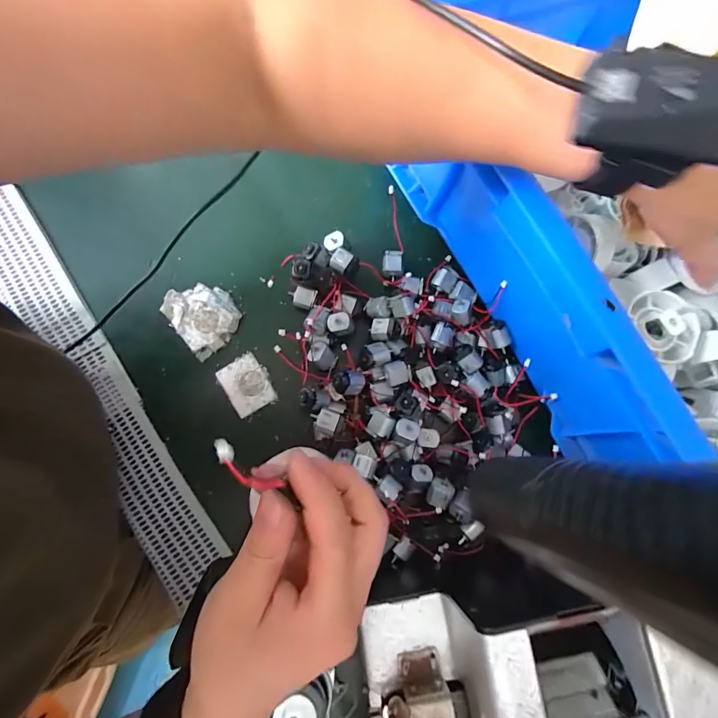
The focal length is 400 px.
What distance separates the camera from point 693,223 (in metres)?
0.219

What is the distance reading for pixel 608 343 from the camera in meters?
0.230

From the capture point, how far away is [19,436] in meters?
0.200

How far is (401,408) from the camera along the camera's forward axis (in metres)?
0.318

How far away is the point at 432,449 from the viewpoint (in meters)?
0.338

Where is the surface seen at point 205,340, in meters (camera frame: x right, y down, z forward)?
(-0.134, -0.016, 0.351)

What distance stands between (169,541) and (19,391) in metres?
0.169

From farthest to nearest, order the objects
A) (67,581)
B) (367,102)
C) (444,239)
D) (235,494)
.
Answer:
(444,239), (235,494), (67,581), (367,102)

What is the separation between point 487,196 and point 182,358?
27.4 cm

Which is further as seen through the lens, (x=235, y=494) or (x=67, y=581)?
(x=235, y=494)

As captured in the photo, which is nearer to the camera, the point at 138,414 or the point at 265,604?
the point at 265,604

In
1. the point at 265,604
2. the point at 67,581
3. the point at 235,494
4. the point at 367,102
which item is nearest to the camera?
the point at 265,604

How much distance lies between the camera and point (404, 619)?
0.252m

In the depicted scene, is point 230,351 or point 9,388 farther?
point 230,351

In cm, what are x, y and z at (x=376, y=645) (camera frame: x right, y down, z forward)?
(1.1, 17.6, 24.7)

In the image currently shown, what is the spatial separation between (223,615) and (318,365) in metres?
0.203

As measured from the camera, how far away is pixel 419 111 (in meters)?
0.193

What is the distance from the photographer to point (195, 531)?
322mm

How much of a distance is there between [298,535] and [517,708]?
0.425ft

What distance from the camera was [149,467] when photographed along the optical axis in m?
0.327

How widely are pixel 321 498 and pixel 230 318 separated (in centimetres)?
23.6

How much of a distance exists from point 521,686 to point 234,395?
0.270m

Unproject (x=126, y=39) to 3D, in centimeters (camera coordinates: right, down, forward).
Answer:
(-9.6, -13.2, 16.7)
